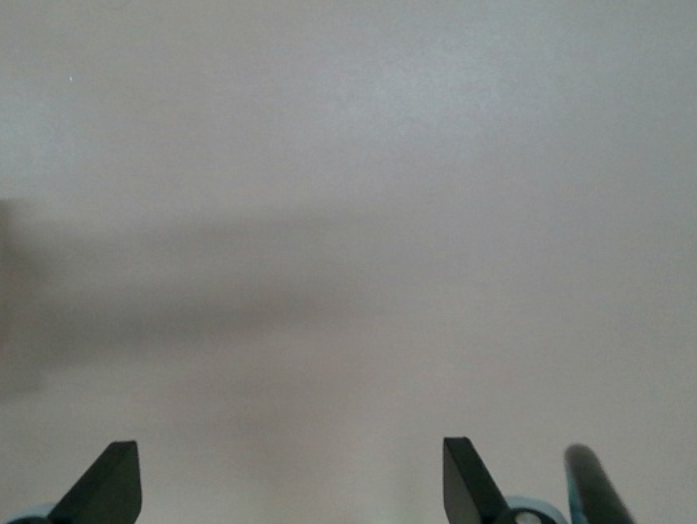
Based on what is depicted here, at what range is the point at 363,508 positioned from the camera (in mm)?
704

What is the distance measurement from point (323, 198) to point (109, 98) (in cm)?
27.2

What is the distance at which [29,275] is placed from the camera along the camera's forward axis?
0.63 metres

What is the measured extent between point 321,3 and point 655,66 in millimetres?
372

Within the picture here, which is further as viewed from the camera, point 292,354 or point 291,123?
point 292,354

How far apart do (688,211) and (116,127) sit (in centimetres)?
67.3

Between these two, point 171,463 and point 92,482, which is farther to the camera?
point 171,463

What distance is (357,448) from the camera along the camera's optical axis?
2.240 feet

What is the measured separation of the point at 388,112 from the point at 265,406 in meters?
0.40

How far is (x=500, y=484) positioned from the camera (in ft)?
2.28

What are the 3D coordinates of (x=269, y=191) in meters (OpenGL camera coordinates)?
(-0.093, 0.083, -0.605)

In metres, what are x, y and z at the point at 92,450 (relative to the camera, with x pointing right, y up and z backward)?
(-0.349, -0.256, -0.685)

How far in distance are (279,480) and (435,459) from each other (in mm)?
211

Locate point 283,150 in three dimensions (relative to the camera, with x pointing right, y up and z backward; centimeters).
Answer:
(-7.6, 13.0, -59.4)

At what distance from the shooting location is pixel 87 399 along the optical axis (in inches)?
26.26

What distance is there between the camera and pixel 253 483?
0.69 metres

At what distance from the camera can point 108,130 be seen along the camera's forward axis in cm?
58.8

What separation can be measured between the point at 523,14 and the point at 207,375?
565 millimetres

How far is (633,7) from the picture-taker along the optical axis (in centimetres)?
56.1

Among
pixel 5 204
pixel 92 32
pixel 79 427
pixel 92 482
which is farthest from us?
pixel 79 427

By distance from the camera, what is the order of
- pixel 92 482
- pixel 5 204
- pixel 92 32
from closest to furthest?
pixel 92 482 → pixel 92 32 → pixel 5 204

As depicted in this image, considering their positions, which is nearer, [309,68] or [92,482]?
[92,482]

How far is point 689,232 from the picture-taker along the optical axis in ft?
2.02
